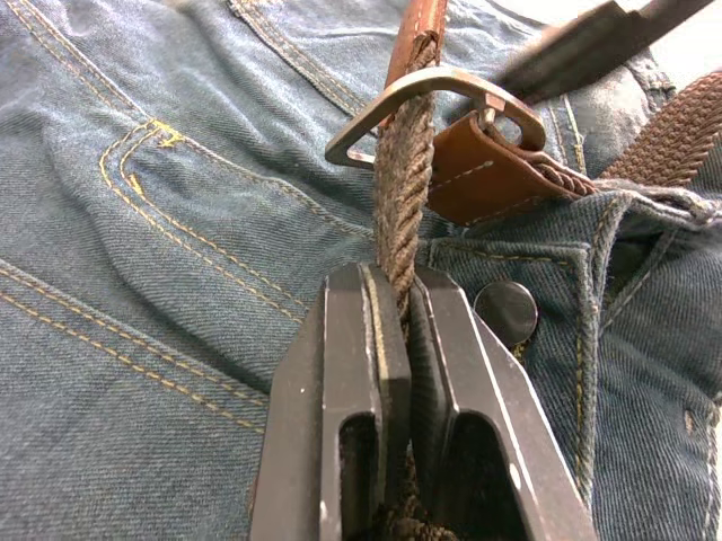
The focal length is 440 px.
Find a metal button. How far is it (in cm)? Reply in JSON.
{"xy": [504, 304], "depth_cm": 10.4}
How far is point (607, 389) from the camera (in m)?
0.12
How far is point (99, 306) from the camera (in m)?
0.13
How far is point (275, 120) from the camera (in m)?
0.19
